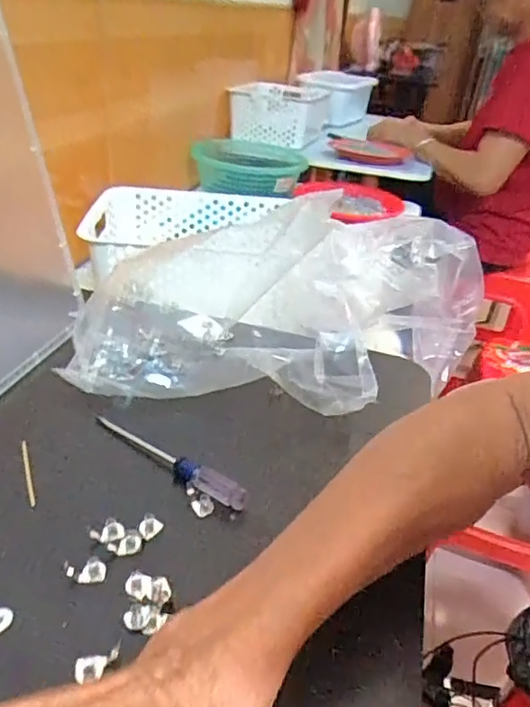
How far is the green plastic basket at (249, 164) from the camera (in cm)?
121.3
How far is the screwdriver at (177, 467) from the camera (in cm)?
35.0
